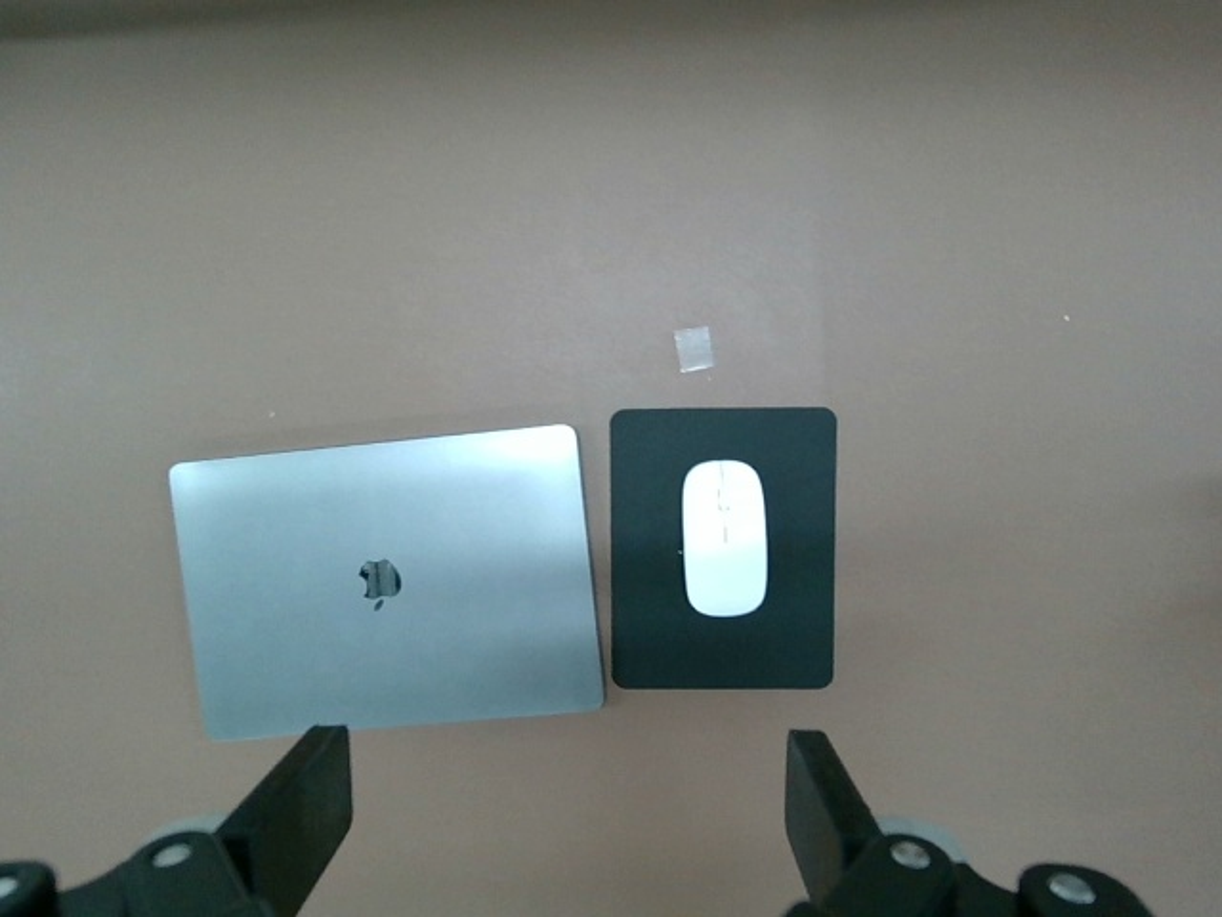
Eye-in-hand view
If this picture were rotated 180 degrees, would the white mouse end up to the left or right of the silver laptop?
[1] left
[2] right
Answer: [1] left
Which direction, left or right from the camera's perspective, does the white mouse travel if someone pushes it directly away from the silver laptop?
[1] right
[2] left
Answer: [1] right
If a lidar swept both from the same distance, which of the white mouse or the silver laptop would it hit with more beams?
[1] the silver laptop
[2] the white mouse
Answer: [1] the silver laptop
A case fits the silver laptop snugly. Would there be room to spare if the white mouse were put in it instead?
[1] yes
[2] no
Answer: [1] yes
